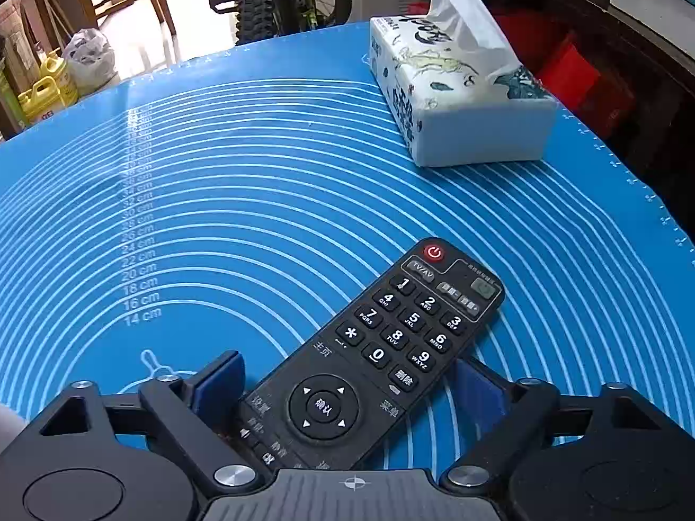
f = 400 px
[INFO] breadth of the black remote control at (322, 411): 0.045m
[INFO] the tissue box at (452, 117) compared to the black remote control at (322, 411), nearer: The black remote control
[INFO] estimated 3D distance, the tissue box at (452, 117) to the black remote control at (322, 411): 0.158m
